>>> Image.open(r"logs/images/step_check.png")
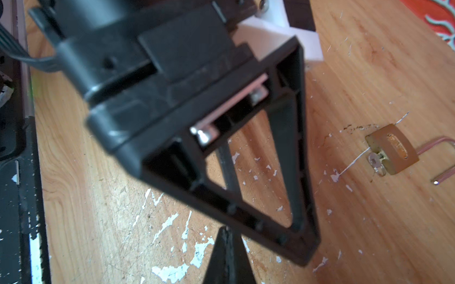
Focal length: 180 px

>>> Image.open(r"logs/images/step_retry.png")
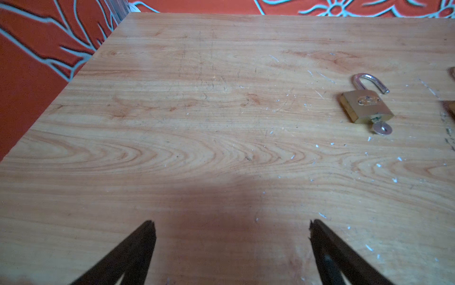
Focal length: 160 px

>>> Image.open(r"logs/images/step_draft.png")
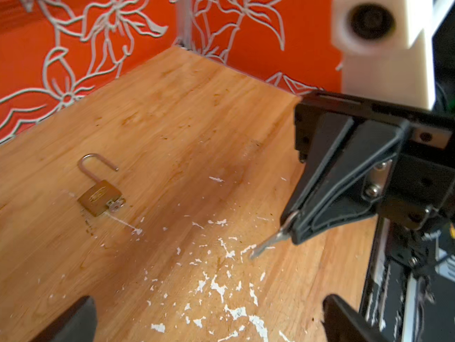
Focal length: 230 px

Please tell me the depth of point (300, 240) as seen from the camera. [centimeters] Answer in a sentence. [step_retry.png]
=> Looking through the camera, point (300, 240) is about 13.9 centimeters away.
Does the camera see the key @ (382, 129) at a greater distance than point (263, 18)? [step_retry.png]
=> Nope.
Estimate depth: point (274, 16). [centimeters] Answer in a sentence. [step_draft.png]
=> Seen from the camera, point (274, 16) lies at a depth of 67.9 centimeters.
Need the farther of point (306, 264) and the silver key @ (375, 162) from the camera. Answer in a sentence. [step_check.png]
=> Of point (306, 264) and the silver key @ (375, 162), the one farther from the camera is the silver key @ (375, 162).
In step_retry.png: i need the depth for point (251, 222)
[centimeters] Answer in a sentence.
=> The range from the camera to point (251, 222) is 14.7 centimeters.
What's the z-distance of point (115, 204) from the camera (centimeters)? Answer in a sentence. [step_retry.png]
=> From the lens, point (115, 204) is about 15.7 centimeters away.
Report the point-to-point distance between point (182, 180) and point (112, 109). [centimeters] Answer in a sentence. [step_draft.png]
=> The segment joining point (182, 180) and point (112, 109) has a length of 27.3 centimeters.
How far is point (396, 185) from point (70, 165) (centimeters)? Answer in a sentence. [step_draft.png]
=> As the crow flies, point (396, 185) to point (70, 165) is 51.6 centimeters.
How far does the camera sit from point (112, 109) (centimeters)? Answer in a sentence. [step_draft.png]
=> Along the camera's viewing axis, point (112, 109) is 56.5 centimeters out.
